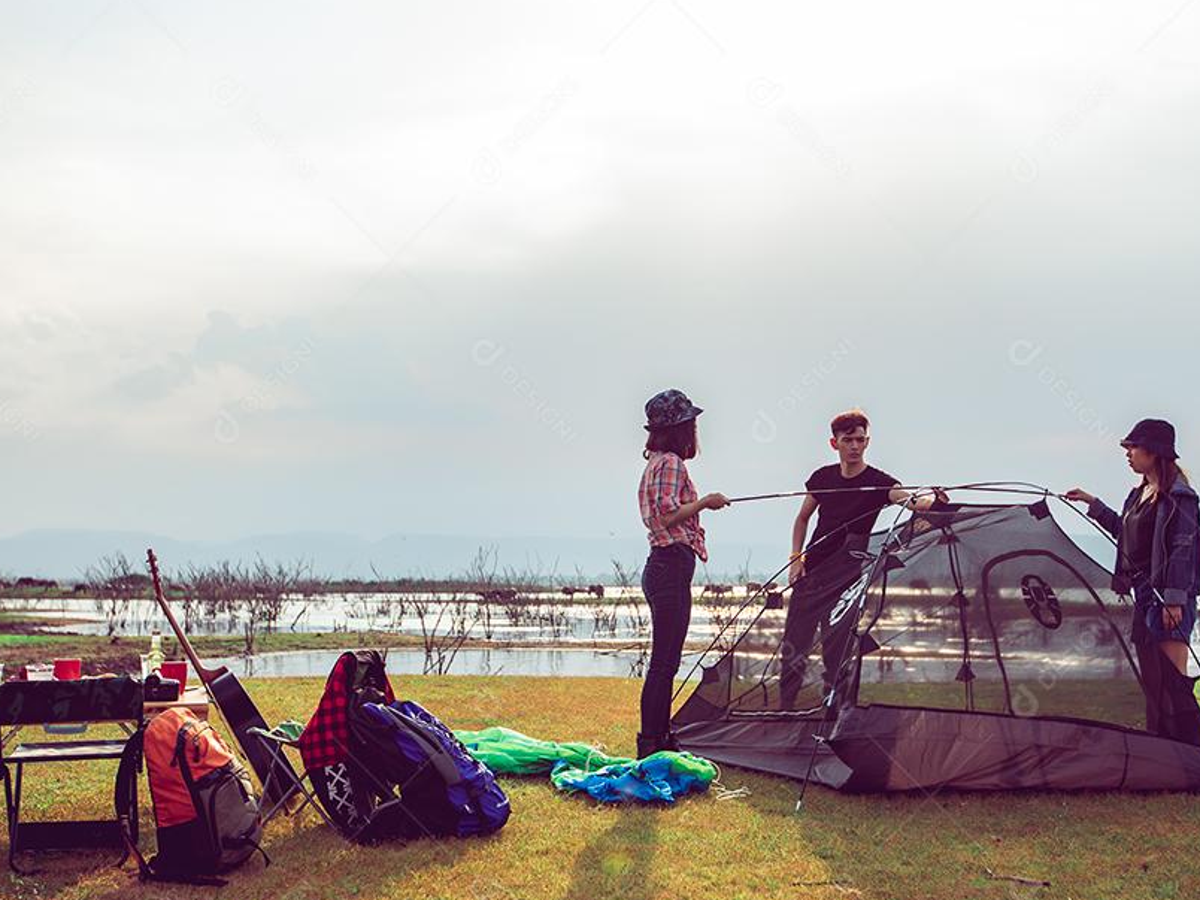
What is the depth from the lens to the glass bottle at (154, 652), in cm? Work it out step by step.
Edges: (155, 631), (155, 673)
Real span across the view ≈ 22.8 cm
Span in the image = 673 - 631 = 42 px
Focal length ≈ 1080 px
Distance from the camera = focal length × real span / span in the image = 1080 × 22.8 / 42 = 586.3 cm
